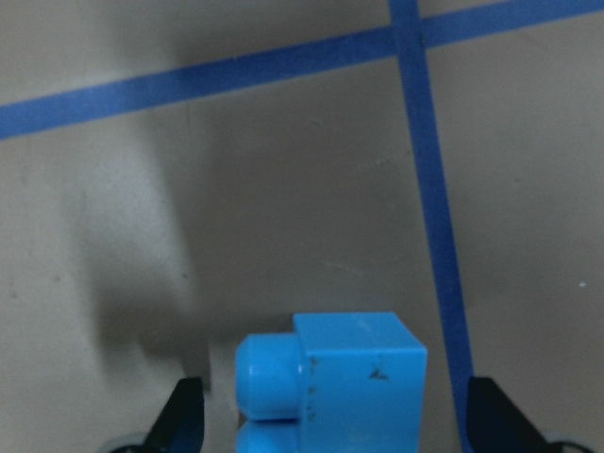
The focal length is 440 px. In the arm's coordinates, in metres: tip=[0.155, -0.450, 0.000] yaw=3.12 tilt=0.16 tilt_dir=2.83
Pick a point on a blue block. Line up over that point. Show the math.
Blue block: at (334, 386)
Spot straight below the gripper: (338, 385)
Error right in the picture ≈ -0.006 m
Error up in the picture ≈ 0.014 m
Picture right, in the arm's axes = (cos(yaw), sin(yaw)) = (cos(3.12), sin(3.12)) = (-1.000, 0.022)
Picture up, in the arm's axes = (-sin(yaw), cos(yaw)) = (-0.022, -1.000)
Move = error right · picture right + error up · picture up = -0.006 · (-1.000, 0.022) + 0.014 · (-0.022, -1.000) = (0.006, -0.014) m
Target = tip + move = (0.155, -0.450) + (0.006, -0.014) = (0.161, -0.464) m
Length of the move = √(0.006² + (-0.014)²) = 0.015 m
Lined up already (within 0.02 m)? 0.015 < 0.02, so yes
